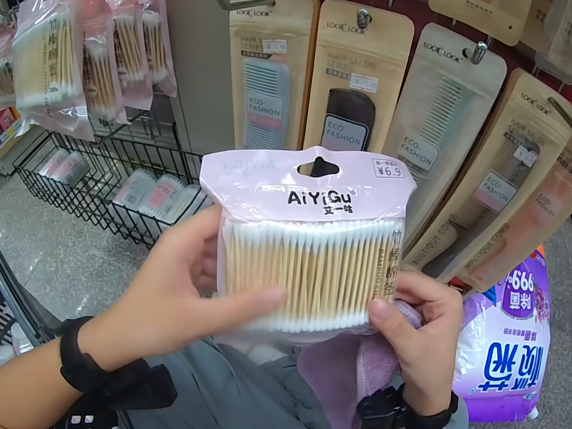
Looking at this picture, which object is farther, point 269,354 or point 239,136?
point 269,354

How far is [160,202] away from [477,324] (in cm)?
63.2

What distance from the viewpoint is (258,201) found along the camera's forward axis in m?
0.174

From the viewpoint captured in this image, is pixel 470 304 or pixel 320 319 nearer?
pixel 320 319

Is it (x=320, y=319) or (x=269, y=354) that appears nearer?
(x=320, y=319)

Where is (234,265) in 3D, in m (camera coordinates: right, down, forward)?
(-0.031, 0.031, 0.177)

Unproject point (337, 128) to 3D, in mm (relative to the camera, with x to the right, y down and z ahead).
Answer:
(44, -73, 241)

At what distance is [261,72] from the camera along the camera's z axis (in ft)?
0.777

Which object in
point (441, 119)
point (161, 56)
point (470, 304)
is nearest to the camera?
point (441, 119)

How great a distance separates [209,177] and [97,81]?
15.3 cm

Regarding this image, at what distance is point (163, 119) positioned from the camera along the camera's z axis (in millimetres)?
361

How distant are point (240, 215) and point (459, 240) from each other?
249mm

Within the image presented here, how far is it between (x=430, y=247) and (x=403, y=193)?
15.7 cm

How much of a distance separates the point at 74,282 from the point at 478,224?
89.8cm

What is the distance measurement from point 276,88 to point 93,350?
9.81 inches

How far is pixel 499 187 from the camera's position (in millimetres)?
216

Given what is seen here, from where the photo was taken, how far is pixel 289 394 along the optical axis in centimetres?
44.0

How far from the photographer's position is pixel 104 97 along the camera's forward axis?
21.3 cm

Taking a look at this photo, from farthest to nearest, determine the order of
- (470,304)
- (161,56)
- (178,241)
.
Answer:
1. (470,304)
2. (161,56)
3. (178,241)

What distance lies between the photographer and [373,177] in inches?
7.52

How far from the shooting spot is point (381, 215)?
181 mm

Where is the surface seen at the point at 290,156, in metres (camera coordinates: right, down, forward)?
(0.003, -0.037, 0.186)

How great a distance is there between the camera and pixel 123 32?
19.7 cm
